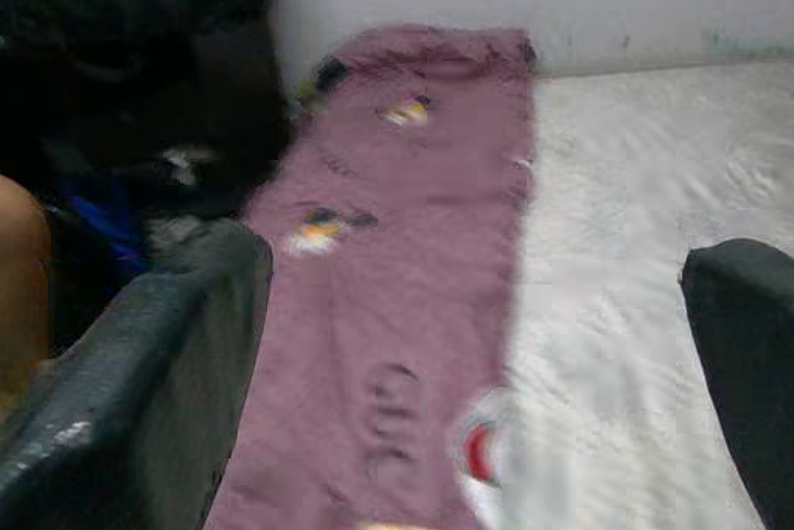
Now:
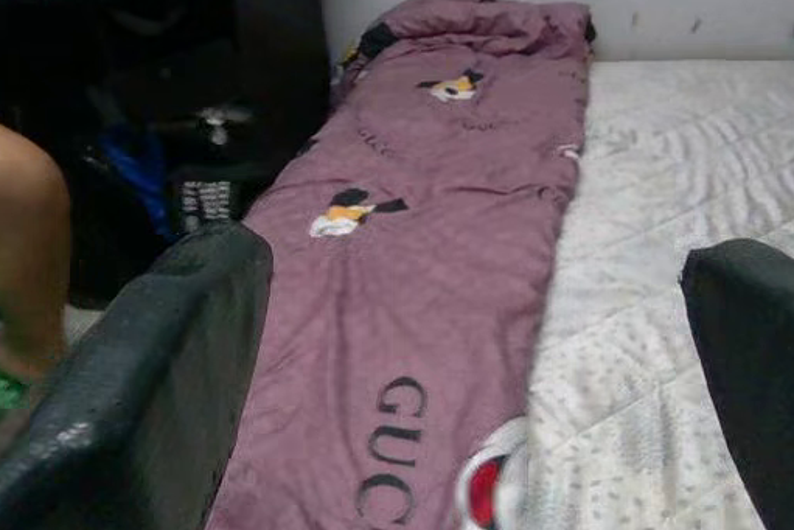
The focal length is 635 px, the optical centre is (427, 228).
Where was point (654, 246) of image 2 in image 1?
[608, 236]
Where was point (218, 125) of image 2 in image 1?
[181, 164]
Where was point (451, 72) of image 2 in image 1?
[403, 98]
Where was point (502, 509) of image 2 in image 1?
[496, 465]
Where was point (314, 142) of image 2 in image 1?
[281, 170]
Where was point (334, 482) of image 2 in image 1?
[339, 461]
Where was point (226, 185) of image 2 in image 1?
[191, 219]
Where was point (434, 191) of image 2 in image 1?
[400, 205]
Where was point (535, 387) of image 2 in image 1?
[510, 363]
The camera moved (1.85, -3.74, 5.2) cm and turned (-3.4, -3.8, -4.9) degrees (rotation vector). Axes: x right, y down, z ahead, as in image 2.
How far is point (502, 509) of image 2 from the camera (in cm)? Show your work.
Match in image 1: (496, 465)
Lens distortion: small
Without the rotation = (496, 465) rotated by (3.4, 3.8, 4.9) degrees = (518, 431)
Disparity in y = 431 - 509 = -78 px
Pixels from centre = 431 - 228 = 203 px
Depth = (focal length * move down - pixels from centre * move ahead) / disparity = (635 * (-3.74) - 203 * 5.2) / (-78) = (-2374.9 - 1055.6) / (-78) = -3430.5 / (-78) = 44.0 cm
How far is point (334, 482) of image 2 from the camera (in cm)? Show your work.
Match in image 1: (339, 461)
Lens distortion: small
Without the rotation = (339, 461) rotated by (3.4, 3.8, 4.9) degrees = (365, 411)
Disparity in y = 411 - 482 = -71 px
Pixels from centre = 411 - 228 = 183 px
Depth = (focal length * move down - pixels from centre * move ahead) / disparity = (635 * (-3.74) - 183 * 5.2) / (-71) = (-2374.9 - 951.6) / (-71) = -3326.5 / (-71) = 46.9 cm
